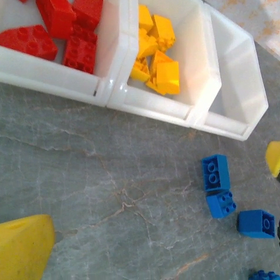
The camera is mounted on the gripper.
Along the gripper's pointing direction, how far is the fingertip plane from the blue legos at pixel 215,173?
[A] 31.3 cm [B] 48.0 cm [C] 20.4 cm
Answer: C
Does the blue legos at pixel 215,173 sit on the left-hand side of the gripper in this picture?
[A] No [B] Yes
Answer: A
